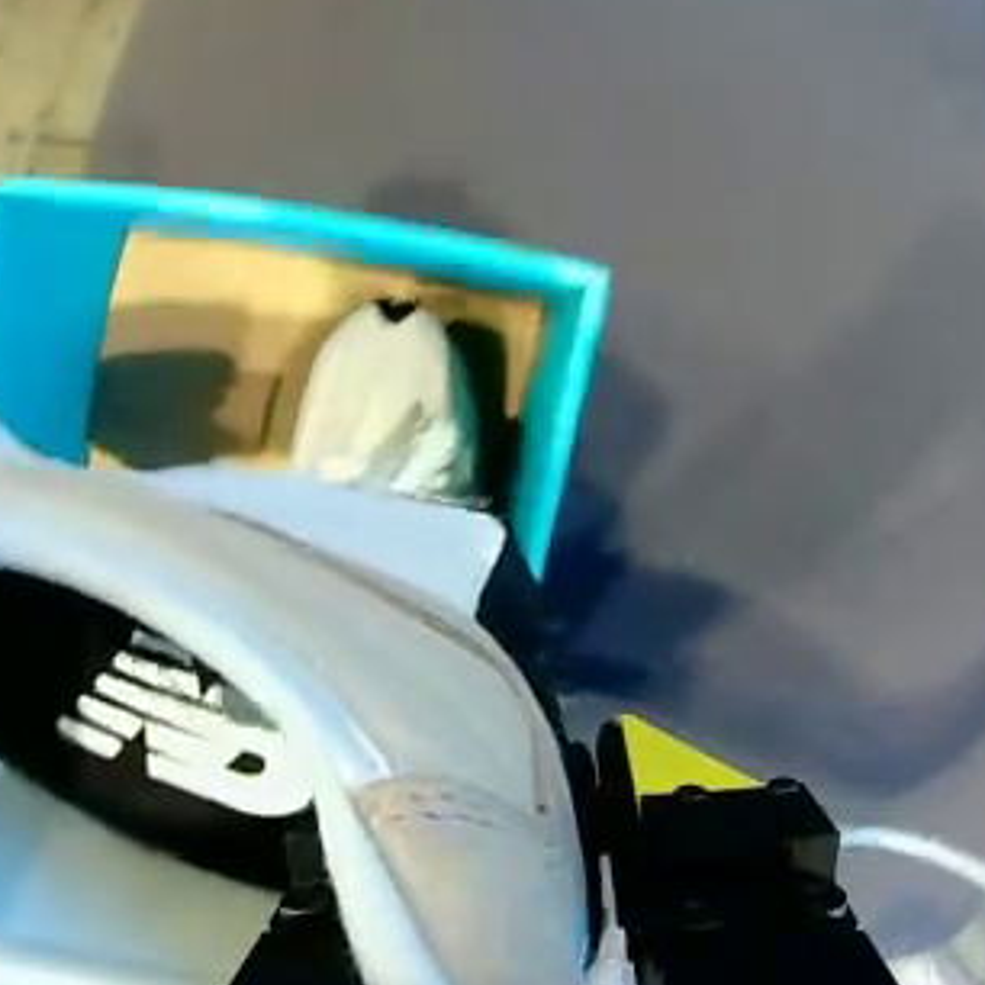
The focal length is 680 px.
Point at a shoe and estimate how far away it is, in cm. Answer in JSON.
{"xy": [387, 413], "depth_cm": 32.9}
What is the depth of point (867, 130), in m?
0.41
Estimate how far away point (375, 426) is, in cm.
32.7
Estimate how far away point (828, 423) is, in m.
0.44
